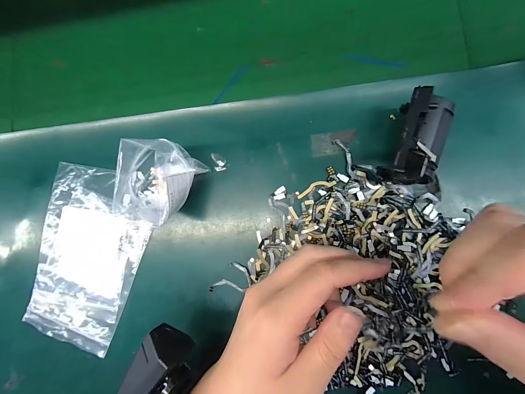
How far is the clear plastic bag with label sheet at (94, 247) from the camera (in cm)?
25.7
